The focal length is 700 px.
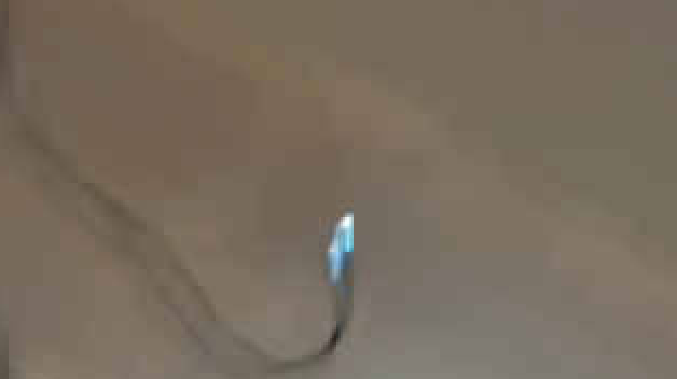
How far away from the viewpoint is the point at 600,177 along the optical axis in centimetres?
65.2

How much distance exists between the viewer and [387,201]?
60.8 cm

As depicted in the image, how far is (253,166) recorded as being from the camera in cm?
59.5

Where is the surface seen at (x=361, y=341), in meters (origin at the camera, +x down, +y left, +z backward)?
(0.116, -0.017, -0.529)

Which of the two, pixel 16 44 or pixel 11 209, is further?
pixel 16 44

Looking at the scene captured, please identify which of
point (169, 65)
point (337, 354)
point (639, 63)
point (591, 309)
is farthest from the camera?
point (169, 65)

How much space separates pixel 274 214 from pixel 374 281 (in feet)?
0.319

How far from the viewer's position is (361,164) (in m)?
0.623

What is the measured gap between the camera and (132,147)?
22.71 inches

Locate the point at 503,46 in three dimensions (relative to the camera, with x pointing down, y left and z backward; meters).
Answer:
(-0.122, -0.142, -0.605)

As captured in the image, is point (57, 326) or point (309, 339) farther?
point (309, 339)

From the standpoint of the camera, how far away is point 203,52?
65.2cm

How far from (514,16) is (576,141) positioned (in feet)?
0.439

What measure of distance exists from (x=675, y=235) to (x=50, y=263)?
1.801ft

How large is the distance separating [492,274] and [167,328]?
27.1 centimetres

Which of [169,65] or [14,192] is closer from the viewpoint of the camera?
[14,192]

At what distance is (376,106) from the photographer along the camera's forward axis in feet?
2.187

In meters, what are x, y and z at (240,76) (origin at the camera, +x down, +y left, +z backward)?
(-0.102, 0.089, -0.647)

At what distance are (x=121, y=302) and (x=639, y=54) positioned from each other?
0.438m

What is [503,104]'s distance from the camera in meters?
0.645

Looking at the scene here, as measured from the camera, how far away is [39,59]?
23.82 inches

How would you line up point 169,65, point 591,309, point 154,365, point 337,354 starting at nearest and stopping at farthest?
1. point 154,365
2. point 337,354
3. point 591,309
4. point 169,65

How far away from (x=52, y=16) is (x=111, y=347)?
318mm
